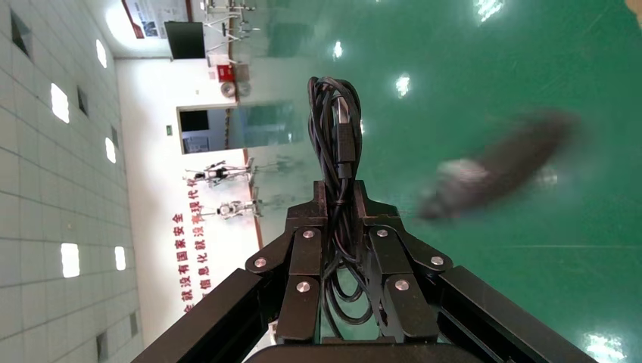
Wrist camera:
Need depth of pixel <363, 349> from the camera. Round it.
3 in.

